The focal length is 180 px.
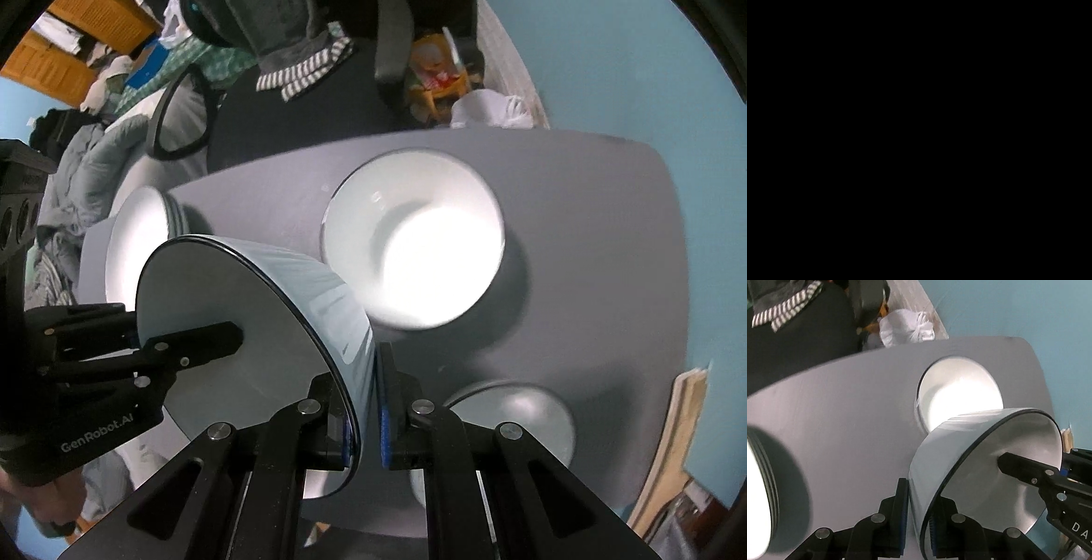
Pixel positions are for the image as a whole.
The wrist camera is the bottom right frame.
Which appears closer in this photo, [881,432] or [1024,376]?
[881,432]

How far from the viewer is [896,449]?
21.4 cm

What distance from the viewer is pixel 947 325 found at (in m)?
0.578

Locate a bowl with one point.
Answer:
(977, 474)

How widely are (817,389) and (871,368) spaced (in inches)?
2.83

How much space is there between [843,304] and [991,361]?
17.69 inches

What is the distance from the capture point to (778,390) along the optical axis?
17.3 centimetres

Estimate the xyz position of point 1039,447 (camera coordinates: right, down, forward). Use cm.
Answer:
(9.7, 2.0, 12.2)

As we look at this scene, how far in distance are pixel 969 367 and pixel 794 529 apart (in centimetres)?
29.3

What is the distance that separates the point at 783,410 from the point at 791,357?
307 mm

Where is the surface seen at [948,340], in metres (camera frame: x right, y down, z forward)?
(0.045, -0.122, 0.258)

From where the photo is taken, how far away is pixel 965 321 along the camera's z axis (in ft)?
1.624

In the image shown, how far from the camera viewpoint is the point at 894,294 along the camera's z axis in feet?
2.683

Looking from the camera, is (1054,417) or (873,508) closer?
(873,508)

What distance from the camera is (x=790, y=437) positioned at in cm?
17.4

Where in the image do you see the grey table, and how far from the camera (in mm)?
(847, 414), 200 mm

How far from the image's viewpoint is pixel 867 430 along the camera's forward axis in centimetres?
20.6

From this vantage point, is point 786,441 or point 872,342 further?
point 872,342

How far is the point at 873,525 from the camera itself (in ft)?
0.216
